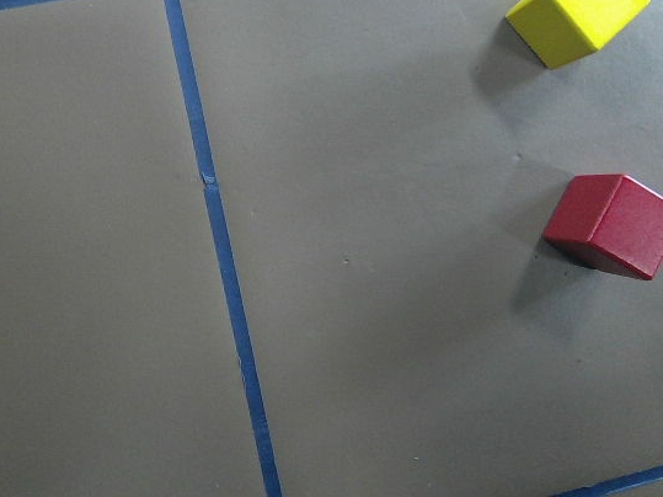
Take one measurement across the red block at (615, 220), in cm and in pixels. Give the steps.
Actual span ≈ 6.2 cm
Edge pixels: (592, 266), (636, 182)
Span in the image = √((636 − 592)² + (266 − 182)²) = 95 px
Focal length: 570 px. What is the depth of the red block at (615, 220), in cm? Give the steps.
Distance from the camera = focal length × actual span ÷ span in the image = 570 × 6.2 ÷ 95 = 37.2 cm
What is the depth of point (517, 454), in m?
0.390
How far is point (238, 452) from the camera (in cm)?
37.3
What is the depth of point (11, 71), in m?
0.358
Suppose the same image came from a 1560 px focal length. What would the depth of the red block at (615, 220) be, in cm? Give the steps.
Distance from the camera = focal length × actual span ÷ span in the image = 1560 × 6.2 ÷ 95 = 101.8 cm
